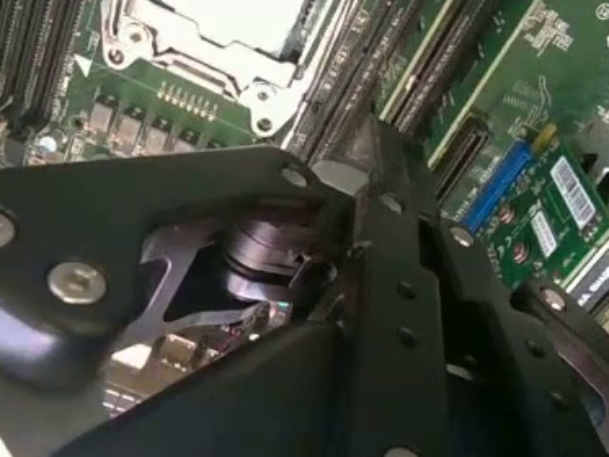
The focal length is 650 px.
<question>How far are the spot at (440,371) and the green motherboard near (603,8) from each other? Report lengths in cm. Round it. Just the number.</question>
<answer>17</answer>
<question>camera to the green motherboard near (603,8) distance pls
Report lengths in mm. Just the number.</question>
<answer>199</answer>
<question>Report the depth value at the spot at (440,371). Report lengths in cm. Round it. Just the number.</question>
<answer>8</answer>
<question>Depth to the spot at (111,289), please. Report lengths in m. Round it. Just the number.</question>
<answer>0.08</answer>
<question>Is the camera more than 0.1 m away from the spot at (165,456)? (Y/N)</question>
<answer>N.</answer>
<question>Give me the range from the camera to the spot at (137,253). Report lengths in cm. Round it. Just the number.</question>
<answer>8</answer>
